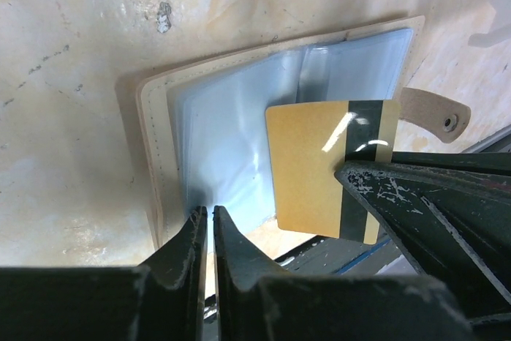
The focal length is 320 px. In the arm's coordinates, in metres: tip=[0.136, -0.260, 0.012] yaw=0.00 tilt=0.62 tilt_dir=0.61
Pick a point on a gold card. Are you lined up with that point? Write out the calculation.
Gold card: at (323, 132)
Going straight down, the gripper lands at: (201, 205)
Error right in the picture ≈ 0.049 m
Error up in the picture ≈ 0.037 m
Picture right, in the arm's axes = (cos(yaw), sin(yaw)) = (cos(0.00), sin(0.00)) = (1.000, 0.000)
Picture up, in the arm's axes = (-sin(yaw), cos(yaw)) = (0.000, 1.000)
Move = error right * picture right + error up * picture up = 0.049 * (1.000, 0.000) + 0.037 * (0.000, 1.000) = (0.049, 0.037) m
New position = tip + move = (0.136, -0.260) + (0.049, 0.037) = (0.185, -0.223) m
Distance to move = sqrt(0.049^2 + 0.037^2) = 0.061 m
Lined up (within 0.02 m)? 0.061 >= 0.02, so no
